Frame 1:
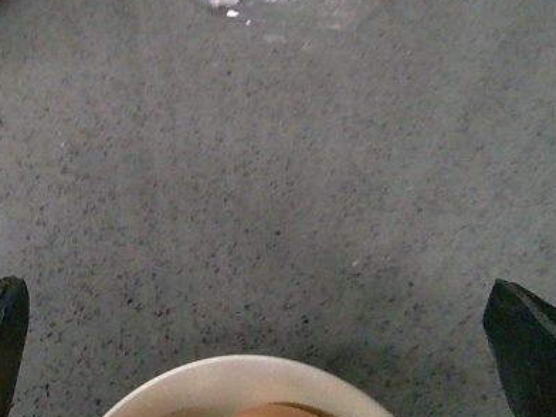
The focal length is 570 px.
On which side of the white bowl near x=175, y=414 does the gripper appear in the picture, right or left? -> right
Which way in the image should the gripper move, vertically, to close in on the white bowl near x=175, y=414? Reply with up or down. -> down
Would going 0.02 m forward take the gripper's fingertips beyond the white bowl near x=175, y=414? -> no
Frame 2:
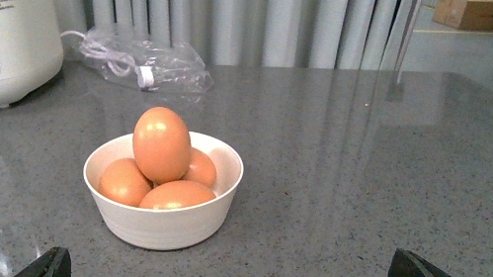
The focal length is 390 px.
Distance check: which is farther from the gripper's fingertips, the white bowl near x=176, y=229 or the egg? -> the egg
